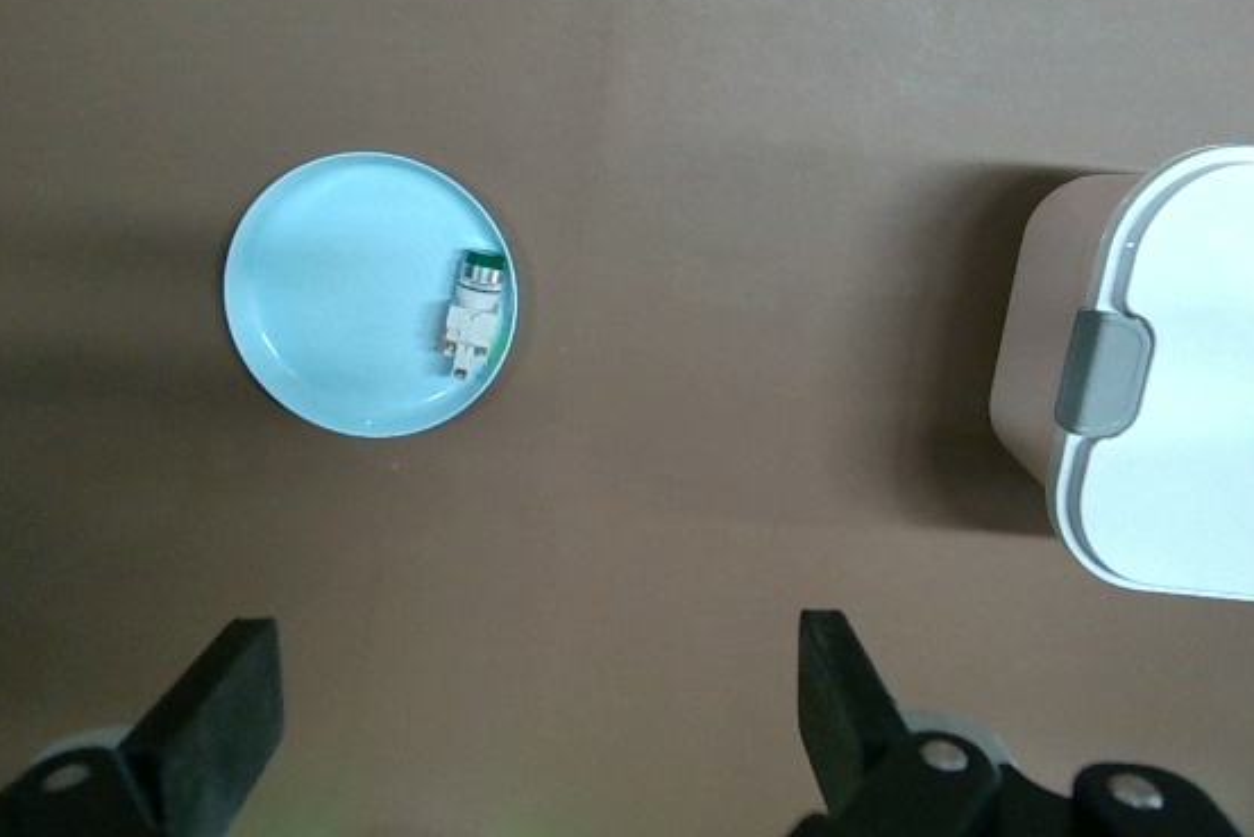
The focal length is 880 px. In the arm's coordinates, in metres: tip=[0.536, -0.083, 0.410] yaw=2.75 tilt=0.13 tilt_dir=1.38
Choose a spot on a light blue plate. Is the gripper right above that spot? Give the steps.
Light blue plate: pixel (348, 252)
Where the gripper would land: (566, 257)
Gap right in the image ≈ -0.140 m
Gap up in the image ≈ 0.007 m
Image right, in the arm's axes = (cos(yaw), sin(yaw)) = (cos(2.75), sin(2.75)) = (-0.924, 0.382)
Image up, in the arm's axes = (-sin(yaw), cos(yaw)) = (-0.382, -0.924)
Move = gap right · image right + gap up · image up = -0.140 · (-0.924, 0.382) + 0.007 · (-0.382, -0.924) = (0.127, -0.060) m
New position = tip + move = (0.536, -0.083) + (0.127, -0.060) = (0.663, -0.143) m
Length of the move = √(0.127² + (-0.060)²) = 0.140 m
Lined up (within 0.02 m)? 0.140 ≥ 0.02, so no
